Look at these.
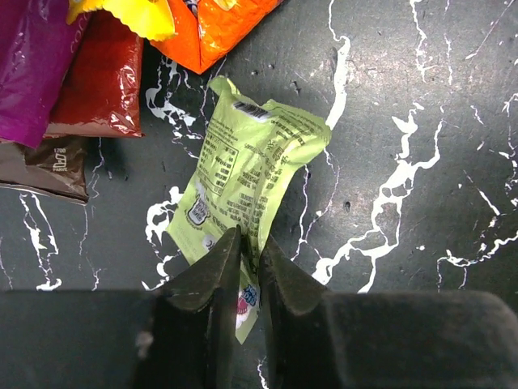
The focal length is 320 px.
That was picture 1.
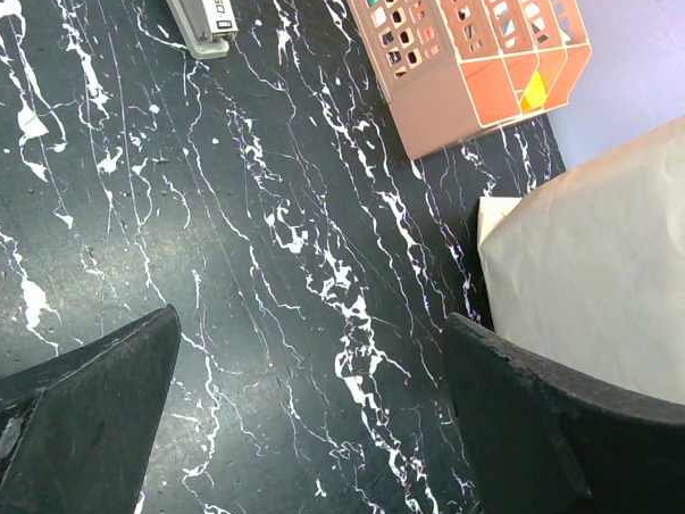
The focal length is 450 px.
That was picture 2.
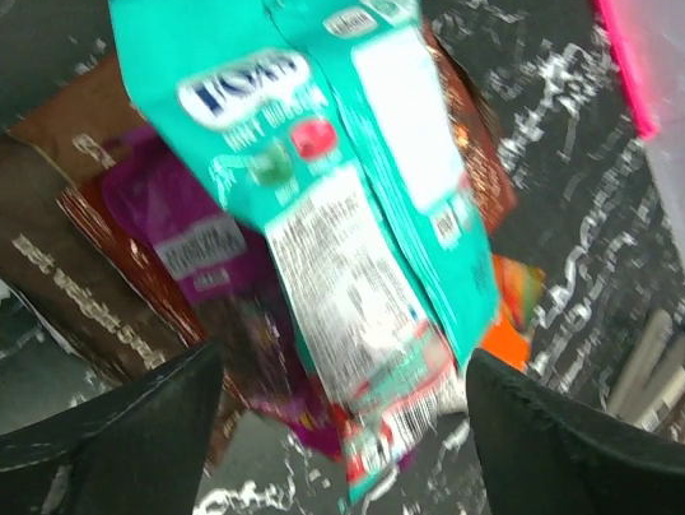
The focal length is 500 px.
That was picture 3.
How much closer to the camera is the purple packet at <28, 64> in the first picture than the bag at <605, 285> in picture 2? 26.1 centimetres
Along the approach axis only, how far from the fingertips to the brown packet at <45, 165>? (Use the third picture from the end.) 3.3 centimetres
